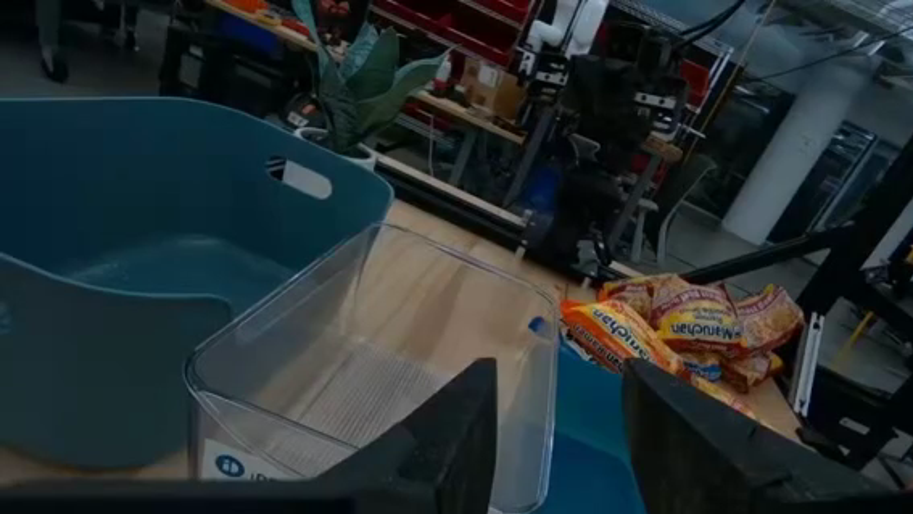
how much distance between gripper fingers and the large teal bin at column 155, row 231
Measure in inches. 17.4
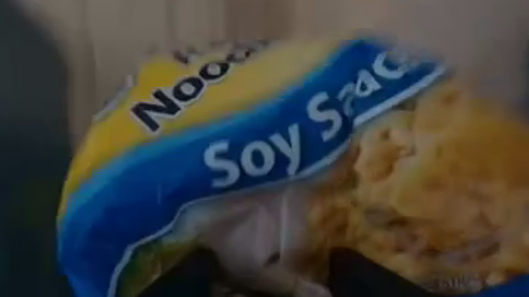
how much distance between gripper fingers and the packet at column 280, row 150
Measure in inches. 1.2
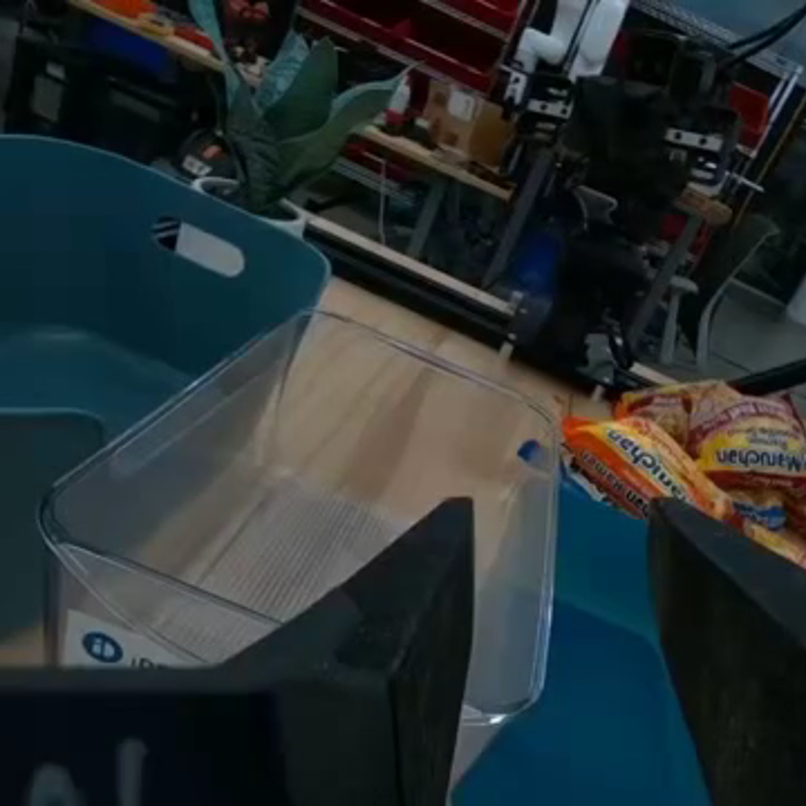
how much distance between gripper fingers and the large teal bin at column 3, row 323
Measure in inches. 17.5
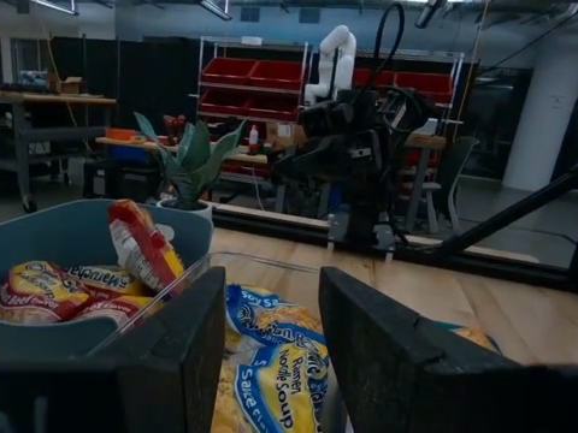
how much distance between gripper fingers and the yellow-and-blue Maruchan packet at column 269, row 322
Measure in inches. 8.3
